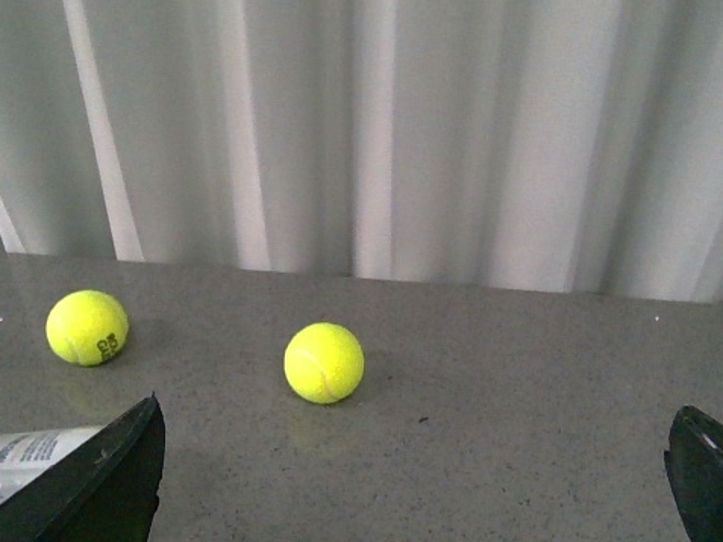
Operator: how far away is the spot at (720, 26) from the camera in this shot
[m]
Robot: 0.552 meters
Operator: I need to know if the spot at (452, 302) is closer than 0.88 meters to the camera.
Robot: yes
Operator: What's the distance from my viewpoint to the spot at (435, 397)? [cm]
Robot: 53.1 centimeters
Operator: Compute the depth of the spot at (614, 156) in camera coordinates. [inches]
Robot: 25.2 inches
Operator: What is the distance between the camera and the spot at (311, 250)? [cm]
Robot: 73.0 centimeters
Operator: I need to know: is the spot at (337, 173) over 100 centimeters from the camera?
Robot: no
